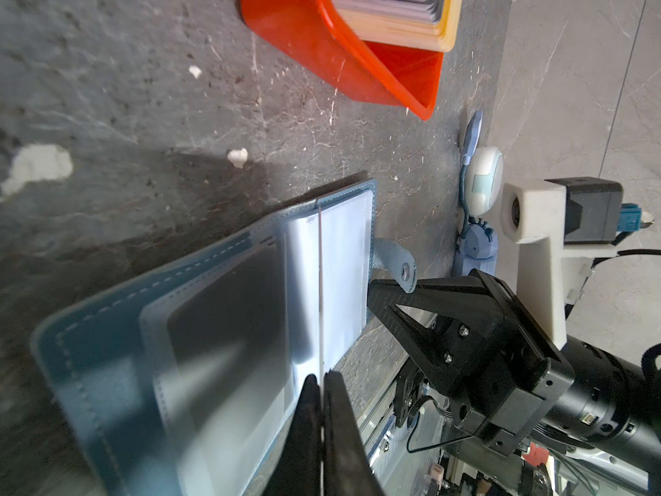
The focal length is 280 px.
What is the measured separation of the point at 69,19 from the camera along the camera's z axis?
57 mm

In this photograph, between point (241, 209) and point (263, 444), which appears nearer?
point (241, 209)

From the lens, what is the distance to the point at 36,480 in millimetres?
71

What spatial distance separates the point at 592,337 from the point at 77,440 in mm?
735

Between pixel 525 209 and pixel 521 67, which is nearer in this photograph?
pixel 525 209

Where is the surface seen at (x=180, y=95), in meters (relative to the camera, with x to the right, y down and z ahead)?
(-0.044, -0.042, 0.078)

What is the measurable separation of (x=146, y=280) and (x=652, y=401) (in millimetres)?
266

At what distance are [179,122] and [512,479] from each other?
0.94 meters

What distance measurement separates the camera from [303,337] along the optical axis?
0.14 m

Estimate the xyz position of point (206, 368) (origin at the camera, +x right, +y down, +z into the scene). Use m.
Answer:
(-0.043, 0.039, 0.097)

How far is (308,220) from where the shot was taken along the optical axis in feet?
0.42

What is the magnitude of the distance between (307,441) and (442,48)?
14.9cm

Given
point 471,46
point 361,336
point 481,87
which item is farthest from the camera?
point 481,87

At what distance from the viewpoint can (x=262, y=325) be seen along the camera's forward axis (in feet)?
0.38

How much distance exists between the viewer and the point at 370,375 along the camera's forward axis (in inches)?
9.89

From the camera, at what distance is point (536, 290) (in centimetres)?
17.2

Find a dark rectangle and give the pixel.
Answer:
(229,321)

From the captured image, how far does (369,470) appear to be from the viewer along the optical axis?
0.06 m
